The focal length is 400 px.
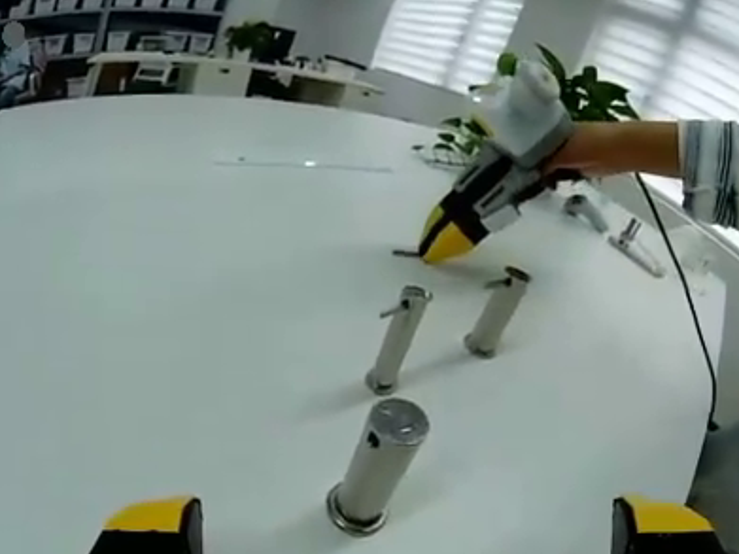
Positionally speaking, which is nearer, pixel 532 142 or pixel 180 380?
pixel 180 380

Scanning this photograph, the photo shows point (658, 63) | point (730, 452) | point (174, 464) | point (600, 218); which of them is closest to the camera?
point (174, 464)

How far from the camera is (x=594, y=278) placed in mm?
518

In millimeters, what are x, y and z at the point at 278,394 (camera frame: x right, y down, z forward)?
(-47, 59, 195)

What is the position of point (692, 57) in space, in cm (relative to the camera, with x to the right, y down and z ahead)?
(189.2, -144.9, 156.6)

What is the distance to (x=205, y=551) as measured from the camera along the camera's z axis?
0.11 metres

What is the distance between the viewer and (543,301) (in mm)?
385

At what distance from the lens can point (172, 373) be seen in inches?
7.25

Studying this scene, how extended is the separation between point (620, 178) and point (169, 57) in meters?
3.37

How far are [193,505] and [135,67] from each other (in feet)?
16.22

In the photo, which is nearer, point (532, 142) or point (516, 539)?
point (516, 539)

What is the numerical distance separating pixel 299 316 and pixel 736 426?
0.41m

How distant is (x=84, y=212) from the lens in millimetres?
290

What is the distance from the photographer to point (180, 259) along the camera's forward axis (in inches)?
10.62

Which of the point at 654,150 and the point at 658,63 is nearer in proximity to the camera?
the point at 654,150

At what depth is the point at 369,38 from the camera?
403.2cm

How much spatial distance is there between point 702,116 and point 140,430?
271.2 cm

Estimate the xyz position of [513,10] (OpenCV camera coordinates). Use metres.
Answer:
(1.087, -2.218, 2.581)

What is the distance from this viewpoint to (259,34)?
2.78 meters

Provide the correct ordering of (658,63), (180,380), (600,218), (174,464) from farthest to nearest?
(658,63) > (600,218) > (180,380) > (174,464)

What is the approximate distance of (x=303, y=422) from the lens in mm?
183

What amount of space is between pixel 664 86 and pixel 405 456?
2.74 m

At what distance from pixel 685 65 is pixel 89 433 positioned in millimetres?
2878
